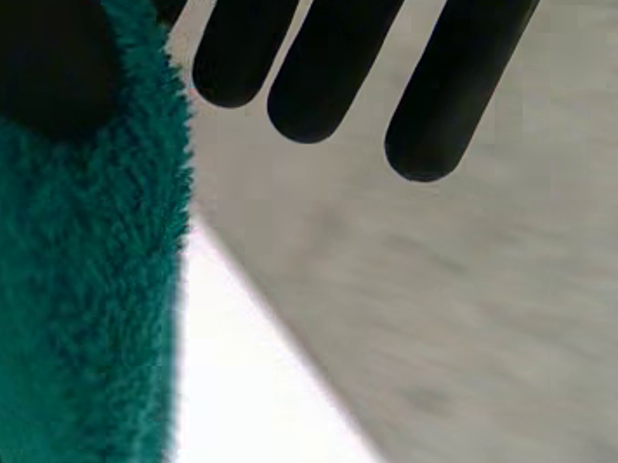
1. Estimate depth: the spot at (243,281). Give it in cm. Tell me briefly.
About 71.6 centimeters from the camera.
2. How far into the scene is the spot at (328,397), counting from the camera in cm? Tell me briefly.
Its depth is about 67.6 centimeters.
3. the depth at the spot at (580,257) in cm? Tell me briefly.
I'd say 60.5 centimeters.
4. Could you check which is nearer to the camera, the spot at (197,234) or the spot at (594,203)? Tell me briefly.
The spot at (594,203), it seems.
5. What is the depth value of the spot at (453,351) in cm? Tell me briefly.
The spot at (453,351) sits about 64.3 centimeters away.
